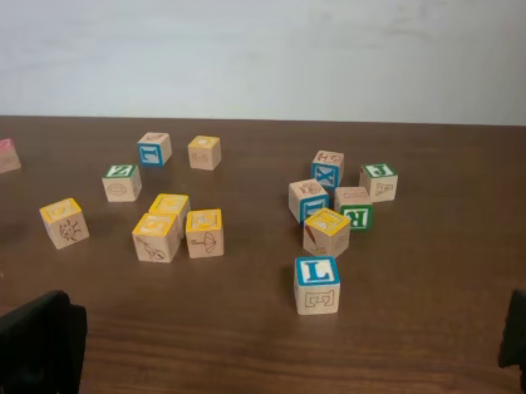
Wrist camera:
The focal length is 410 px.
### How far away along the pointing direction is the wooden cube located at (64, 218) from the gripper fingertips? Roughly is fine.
25 centimeters

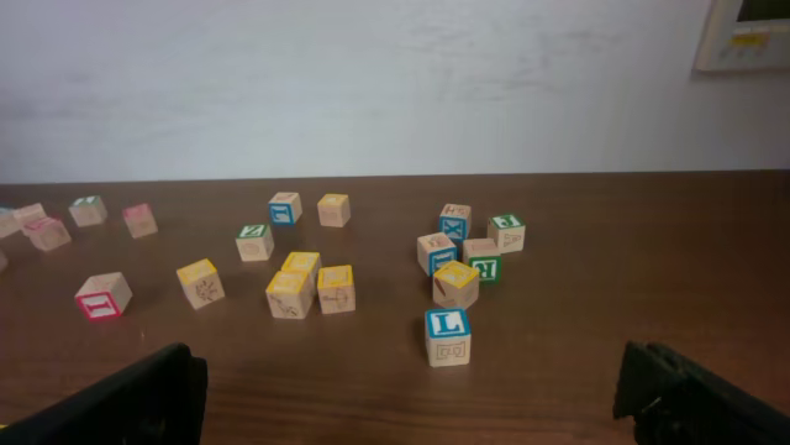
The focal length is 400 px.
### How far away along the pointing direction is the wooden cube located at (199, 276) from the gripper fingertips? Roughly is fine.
25 centimeters

